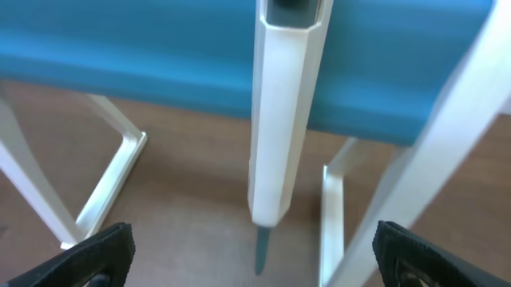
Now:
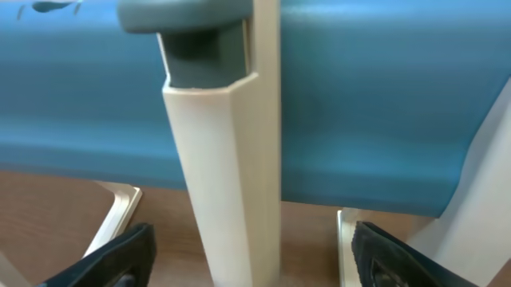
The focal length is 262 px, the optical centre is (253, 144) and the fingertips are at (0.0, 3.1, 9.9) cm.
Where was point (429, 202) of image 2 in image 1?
[405, 133]
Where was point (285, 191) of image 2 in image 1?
[310, 120]
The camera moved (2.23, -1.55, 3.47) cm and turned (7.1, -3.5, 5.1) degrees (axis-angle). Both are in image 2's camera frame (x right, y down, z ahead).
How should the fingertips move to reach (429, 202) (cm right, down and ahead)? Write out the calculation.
Match in image 1: (405, 133)
Lens distortion: small
Without the rotation = (405, 133) rotated by (-7.1, 3.5, -5.1) degrees = (427, 151)
Shift in y = 151 - 202 = -51 px
Pixels from centre = 151 - 144 = 7 px
Depth = (focal length * move down - pixels from centre * move ahead) / shift = (262 * (-1.55) - 7 * 3.47) / (-51) = (-406.1 - 24.29) / (-51) = -430.39 / (-51) = 8.4 cm
Right of the camera = (x - centre x) * depth / focal length = (429 - 253) * 8.4 / 262 = 5.6 cm
Down from the camera = (y - centre y) * depth / focal length = (202 - 144) * 8.4 / 262 = 1.9 cm
From the fingertips = (right, down, depth) - fingertips = (5.6, 1.9, 8.4) - (0.0, 3.1, 9.9) = (5.6, -1.2, -1.5) cm
Between the fingers? no
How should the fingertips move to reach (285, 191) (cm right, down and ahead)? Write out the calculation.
Match in image 1: (310, 120)
Lens distortion: small
Without the rotation = (310, 120) rotated by (-7.1, 3.5, -5.1) degrees = (326, 147)
Shift in y = 147 - 191 = -44 px
Pixels from centre = 147 - 144 = 3 px
Depth = (focal length * move down - pixels from centre * move ahead) / shift = (262 * (-1.55) - 3 * 3.47) / (-44) = (-406.1 - 10.41) / (-44) = -416.51 / (-44) = 9.5 cm
Right of the camera = (x - centre x) * depth / focal length = (285 - 253) * 9.5 / 262 = 1.2 cm
Down from the camera = (y - centre y) * depth / focal length = (191 - 144) * 9.5 / 262 = 1.7 cm
From the fingertips = (right, down, depth) - fingertips = (1.2, 1.7, 9.5) - (0.0, 3.1, 9.9) = (1.2, -1.4, -0.4) cm
Between the fingers? maybe
